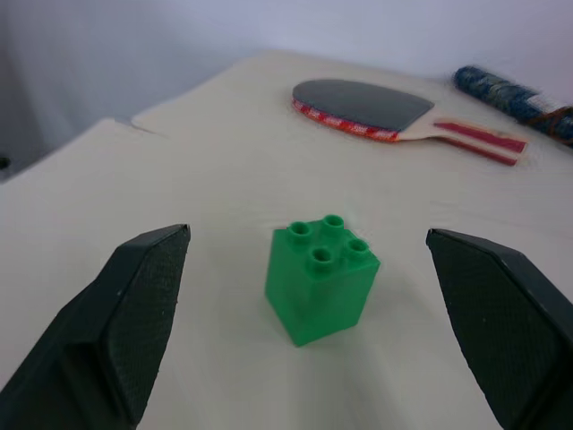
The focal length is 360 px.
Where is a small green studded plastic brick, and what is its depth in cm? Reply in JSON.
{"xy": [319, 280], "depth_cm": 12.1}
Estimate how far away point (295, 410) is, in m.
0.118
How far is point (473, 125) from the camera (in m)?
0.365
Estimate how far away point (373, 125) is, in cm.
33.6
